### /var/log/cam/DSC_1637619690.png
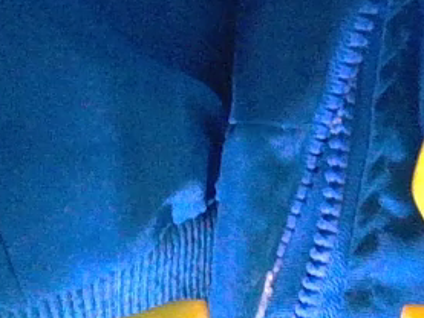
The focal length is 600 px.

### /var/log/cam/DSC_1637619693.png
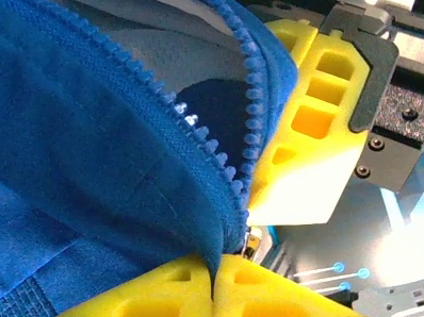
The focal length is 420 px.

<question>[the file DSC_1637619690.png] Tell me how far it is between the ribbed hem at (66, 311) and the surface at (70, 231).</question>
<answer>1.8 centimetres</answer>
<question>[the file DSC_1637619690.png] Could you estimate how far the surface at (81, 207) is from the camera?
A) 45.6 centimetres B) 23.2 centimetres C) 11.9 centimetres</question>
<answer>C)</answer>
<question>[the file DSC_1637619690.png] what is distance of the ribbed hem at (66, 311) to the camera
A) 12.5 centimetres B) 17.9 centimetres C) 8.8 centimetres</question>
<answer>A)</answer>
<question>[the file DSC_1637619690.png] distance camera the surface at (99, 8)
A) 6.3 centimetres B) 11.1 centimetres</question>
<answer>B)</answer>
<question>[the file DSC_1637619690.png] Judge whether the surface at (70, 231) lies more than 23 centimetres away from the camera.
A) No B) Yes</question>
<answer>A)</answer>
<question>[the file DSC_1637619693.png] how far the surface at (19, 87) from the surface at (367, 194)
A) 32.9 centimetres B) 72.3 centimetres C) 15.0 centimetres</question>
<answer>B)</answer>
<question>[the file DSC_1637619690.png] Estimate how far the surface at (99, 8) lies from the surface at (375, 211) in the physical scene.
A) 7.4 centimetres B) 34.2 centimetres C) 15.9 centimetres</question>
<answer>A)</answer>
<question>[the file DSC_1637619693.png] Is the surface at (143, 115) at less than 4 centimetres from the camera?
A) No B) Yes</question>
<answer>A)</answer>
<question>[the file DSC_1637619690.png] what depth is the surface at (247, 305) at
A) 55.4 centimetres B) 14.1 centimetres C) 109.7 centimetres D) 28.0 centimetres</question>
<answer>B)</answer>
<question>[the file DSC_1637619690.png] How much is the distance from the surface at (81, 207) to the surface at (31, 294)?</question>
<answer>1.8 centimetres</answer>
